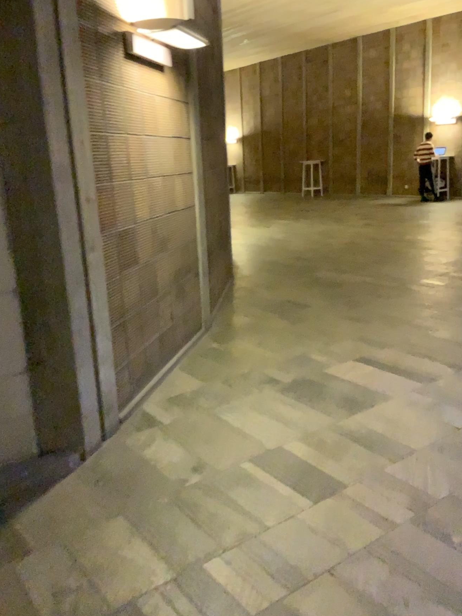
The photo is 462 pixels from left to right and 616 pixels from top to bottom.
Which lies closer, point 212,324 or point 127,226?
point 127,226

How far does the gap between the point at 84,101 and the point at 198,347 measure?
2.17 metres

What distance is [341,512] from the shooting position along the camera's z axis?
90.7 inches

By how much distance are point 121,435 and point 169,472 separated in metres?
0.48

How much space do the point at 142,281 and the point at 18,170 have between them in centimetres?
119

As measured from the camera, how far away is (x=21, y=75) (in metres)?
2.35

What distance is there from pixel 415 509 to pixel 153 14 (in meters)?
3.19

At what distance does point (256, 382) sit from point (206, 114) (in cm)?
243

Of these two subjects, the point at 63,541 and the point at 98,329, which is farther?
the point at 98,329

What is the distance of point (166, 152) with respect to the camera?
3875 mm

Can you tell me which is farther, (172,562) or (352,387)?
(352,387)

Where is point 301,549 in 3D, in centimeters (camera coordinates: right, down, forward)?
(26, 88, 211)

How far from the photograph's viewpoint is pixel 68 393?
2.70 m

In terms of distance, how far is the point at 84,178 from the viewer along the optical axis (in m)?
2.70

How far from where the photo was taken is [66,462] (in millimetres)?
2727

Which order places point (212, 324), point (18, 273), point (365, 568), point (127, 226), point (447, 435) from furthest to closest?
1. point (212, 324)
2. point (127, 226)
3. point (447, 435)
4. point (18, 273)
5. point (365, 568)

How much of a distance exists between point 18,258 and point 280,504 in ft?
5.14

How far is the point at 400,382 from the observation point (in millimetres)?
3544

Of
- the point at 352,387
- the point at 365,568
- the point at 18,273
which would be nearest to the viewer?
the point at 365,568

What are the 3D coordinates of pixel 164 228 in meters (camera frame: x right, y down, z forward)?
(-0.45, -0.54, 3.84)

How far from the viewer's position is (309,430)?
9.85 ft

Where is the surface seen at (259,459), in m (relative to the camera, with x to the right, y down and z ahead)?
(0.14, 0.72, 2.75)

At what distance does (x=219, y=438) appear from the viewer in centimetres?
297
